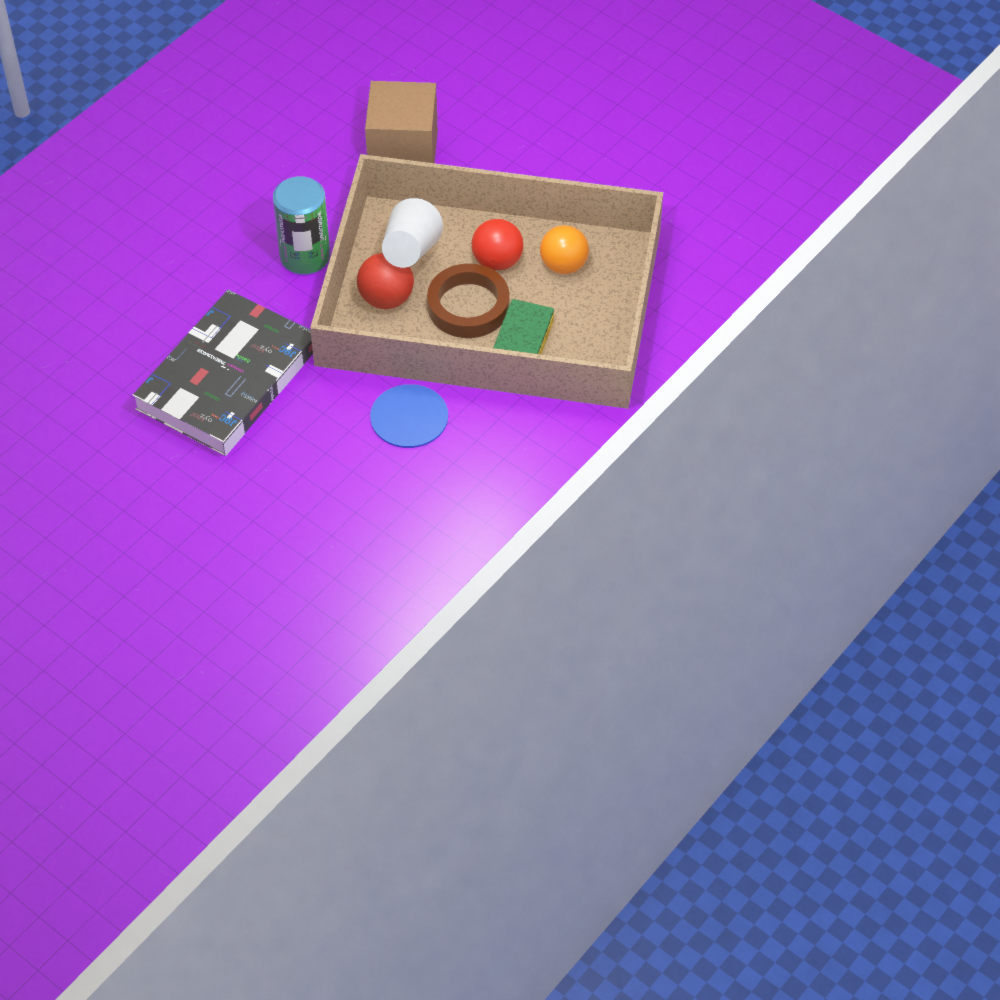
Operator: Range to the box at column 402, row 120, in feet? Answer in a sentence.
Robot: That's 10.0 ft.
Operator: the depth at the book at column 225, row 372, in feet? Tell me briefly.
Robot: Approximately 9.4 ft.
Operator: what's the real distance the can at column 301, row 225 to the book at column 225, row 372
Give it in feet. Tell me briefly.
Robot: About 0.7 ft apart.
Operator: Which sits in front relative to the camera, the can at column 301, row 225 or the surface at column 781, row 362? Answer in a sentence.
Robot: The surface at column 781, row 362 sits closer.
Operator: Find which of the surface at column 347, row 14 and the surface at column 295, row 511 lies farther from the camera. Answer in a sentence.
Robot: The surface at column 347, row 14 lies farther out.
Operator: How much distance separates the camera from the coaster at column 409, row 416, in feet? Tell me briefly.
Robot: Roughly 9.4 ft.
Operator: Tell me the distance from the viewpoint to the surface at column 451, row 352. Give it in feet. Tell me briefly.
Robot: Close to 9.3 ft.
